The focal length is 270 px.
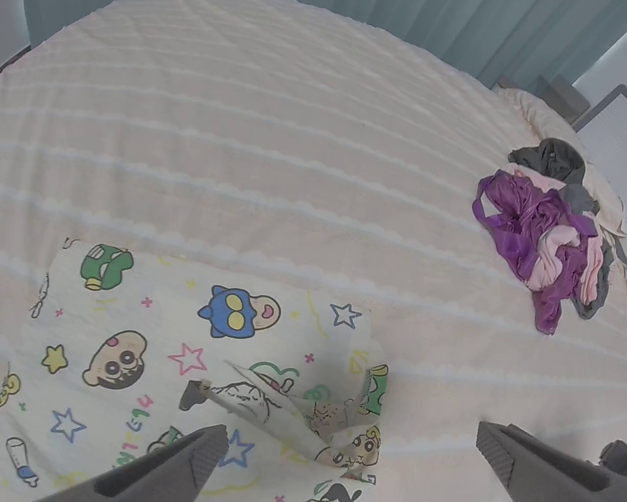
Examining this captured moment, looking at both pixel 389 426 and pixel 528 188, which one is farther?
pixel 528 188

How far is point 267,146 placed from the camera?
1.141ft

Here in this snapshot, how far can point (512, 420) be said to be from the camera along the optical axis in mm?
225

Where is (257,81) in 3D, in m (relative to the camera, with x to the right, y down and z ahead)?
(-0.101, -0.292, 0.431)

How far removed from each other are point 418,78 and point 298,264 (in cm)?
69.8

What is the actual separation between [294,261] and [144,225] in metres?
0.16

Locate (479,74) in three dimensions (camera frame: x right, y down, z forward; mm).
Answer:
(839, -996, 1156)

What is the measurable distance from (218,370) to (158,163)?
250mm

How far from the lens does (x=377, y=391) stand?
192 mm

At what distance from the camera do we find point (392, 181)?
14.69 inches

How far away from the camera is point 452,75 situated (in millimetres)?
794

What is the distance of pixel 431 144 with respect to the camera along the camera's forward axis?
1.537 ft

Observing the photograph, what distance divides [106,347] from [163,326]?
0.05 meters

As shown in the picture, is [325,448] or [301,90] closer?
[325,448]

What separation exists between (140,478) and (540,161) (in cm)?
80.6

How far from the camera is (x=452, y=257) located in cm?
32.8

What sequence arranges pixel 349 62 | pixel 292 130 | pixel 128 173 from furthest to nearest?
1. pixel 349 62
2. pixel 292 130
3. pixel 128 173

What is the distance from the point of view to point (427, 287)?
0.29 m

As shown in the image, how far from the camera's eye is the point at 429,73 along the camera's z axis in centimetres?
72.0

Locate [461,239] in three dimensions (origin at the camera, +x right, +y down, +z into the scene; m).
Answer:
(0.212, -0.023, 0.352)

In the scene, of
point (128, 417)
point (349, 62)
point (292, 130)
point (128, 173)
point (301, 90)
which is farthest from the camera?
point (349, 62)

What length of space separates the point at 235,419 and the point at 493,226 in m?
0.43

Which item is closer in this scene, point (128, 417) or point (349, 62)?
point (128, 417)
